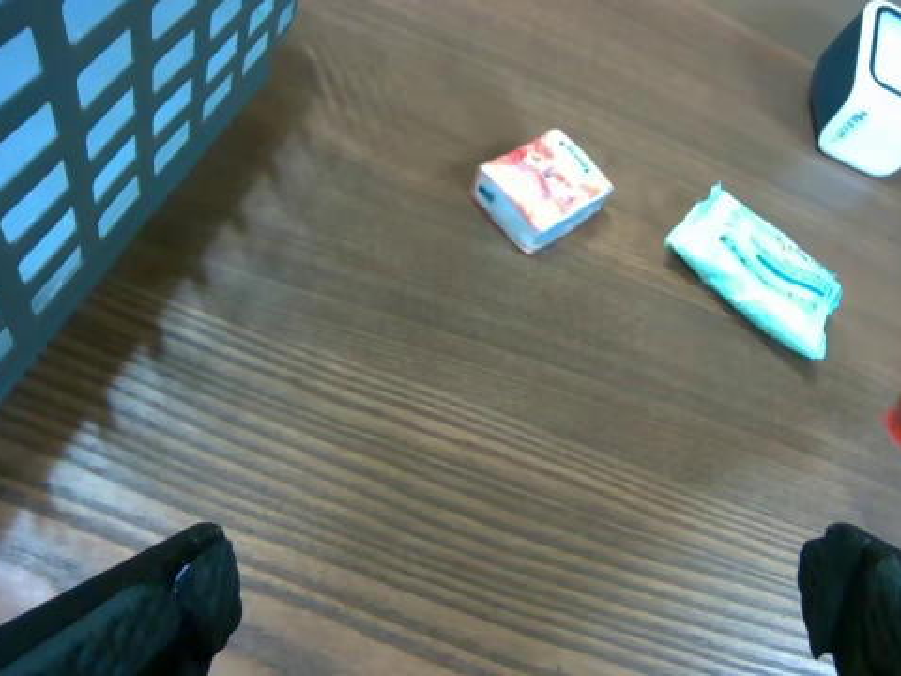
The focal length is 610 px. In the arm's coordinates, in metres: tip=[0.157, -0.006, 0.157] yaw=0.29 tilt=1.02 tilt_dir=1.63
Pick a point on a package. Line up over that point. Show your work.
Package: at (746, 260)
Going straight down, the gripper lands at: (363, 633)
Error right in the image: about 0.203 m
Error up in the image: about 0.220 m
Image right, in the arm's axes = (cos(yaw), sin(yaw)) = (cos(0.29), sin(0.29)) = (0.958, 0.286)
Image up, in the arm's axes = (-sin(yaw), cos(yaw)) = (-0.286, 0.958)
Move = error right * image right + error up * image up = 0.203 * (0.958, 0.286) + 0.220 * (-0.286, 0.958) = (0.132, 0.269) m
Goal = tip + move = (0.157, -0.006) + (0.132, 0.269) = (0.289, 0.263) m
Length of the move = sqrt(0.132^2 + 0.269^2) = 0.300 m
Lined up before moving (within 0.02 m)? 0.300 >= 0.02, so no
